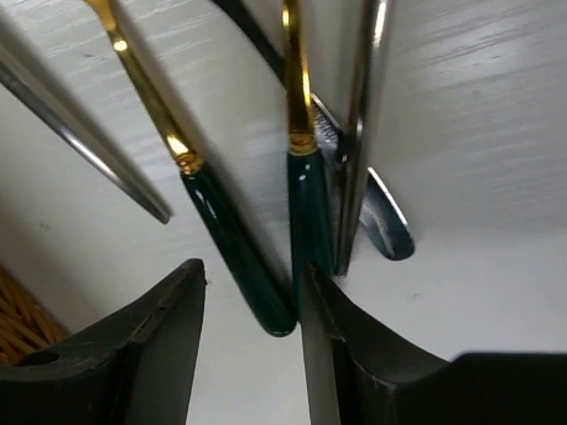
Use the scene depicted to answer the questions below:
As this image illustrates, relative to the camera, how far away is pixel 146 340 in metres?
0.085

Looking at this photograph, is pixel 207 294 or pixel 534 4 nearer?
pixel 534 4

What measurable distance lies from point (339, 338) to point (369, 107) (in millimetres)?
72

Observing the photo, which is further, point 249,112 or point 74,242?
point 74,242

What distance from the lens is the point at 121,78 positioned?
0.442ft

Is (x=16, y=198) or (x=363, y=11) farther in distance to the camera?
(x=16, y=198)

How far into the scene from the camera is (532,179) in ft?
0.498

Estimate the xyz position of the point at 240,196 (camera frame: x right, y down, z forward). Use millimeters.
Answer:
(-14, -5, 160)

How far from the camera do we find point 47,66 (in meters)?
0.133

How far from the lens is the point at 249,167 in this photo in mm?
153

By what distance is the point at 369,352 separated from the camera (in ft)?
0.261

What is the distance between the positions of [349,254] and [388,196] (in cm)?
2.6

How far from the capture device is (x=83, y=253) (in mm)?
181

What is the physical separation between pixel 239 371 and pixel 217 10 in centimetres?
16.5

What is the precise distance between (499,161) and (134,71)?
110 millimetres

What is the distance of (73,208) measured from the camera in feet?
0.547

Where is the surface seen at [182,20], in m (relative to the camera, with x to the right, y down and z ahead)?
(-0.026, -0.049, 0.124)

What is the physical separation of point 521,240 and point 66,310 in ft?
0.593

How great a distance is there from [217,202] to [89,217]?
1.94 inches

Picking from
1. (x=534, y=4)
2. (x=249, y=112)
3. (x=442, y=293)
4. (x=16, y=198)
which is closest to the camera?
(x=534, y=4)

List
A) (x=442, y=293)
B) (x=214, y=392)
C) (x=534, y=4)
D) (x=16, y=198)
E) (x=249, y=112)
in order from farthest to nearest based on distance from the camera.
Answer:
(x=214, y=392) → (x=442, y=293) → (x=16, y=198) → (x=249, y=112) → (x=534, y=4)

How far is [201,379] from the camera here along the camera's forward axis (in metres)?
0.235

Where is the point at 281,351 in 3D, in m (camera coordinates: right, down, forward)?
(-0.001, 0.062, 0.216)
